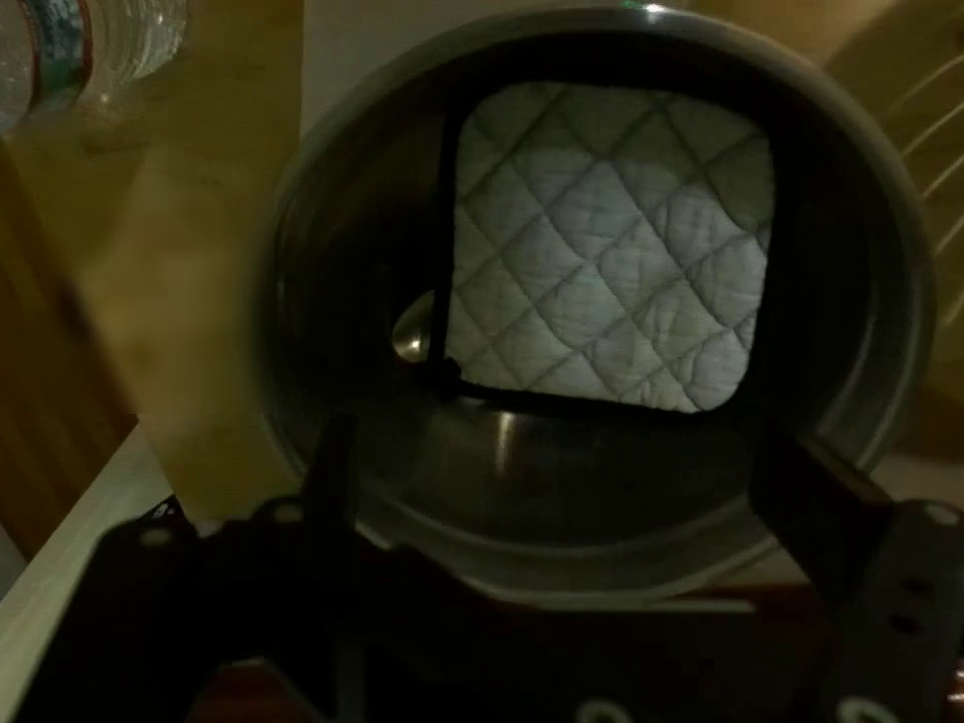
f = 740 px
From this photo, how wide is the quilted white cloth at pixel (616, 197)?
137 millimetres.
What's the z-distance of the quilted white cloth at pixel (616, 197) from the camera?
322 millimetres.
